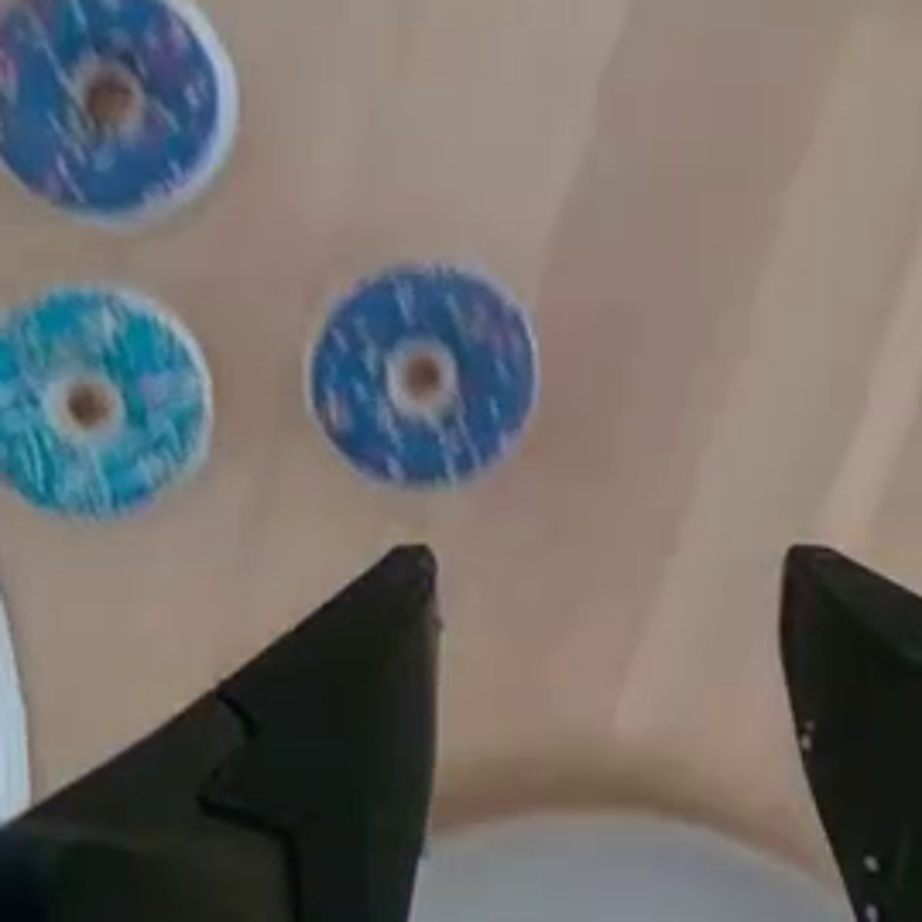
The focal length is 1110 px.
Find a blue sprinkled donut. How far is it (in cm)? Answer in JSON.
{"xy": [87, 368], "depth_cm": 22.5}
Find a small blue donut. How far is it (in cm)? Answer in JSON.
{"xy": [423, 371], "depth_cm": 23.5}
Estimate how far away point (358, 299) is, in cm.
23.1
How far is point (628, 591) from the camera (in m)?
0.262
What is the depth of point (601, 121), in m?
0.242
